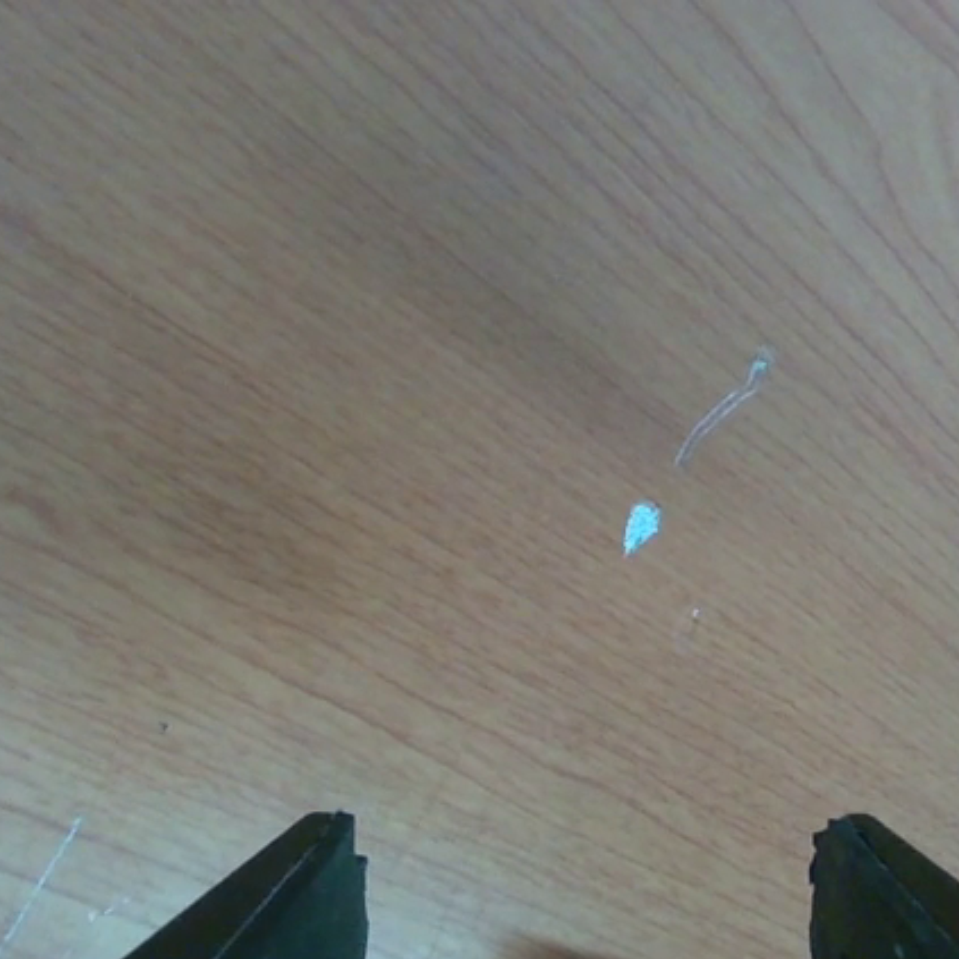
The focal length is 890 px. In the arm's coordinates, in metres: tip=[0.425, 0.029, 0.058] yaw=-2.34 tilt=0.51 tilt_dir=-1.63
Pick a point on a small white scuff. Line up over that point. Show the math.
Small white scuff: pixel (642, 522)
Going straight down, the gripper lands at: (478, 749)
Gap right in the image ~ 0.027 m
Gap up in the image ~ 0.034 m
Image right, in the arm's axes = (cos(yaw), sin(yaw)) = (cos(-2.34), sin(-2.34)) = (-0.696, -0.718)
Image up, in the arm's axes = (-sin(yaw), cos(yaw)) = (0.718, -0.696)
Move = gap right * image right + gap up * image up = 0.027 * (-0.696, -0.718) + 0.034 * (0.718, -0.696) = (0.006, -0.043) m
Goal = tip + move = (0.425, 0.029) + (0.006, -0.043) = (0.431, -0.014) m
Distance to move = sqrt(0.006**2 + (-0.043)**2) = 0.043 m
Lined up before moving (within 0.02 m)? 0.043 >= 0.02, so no
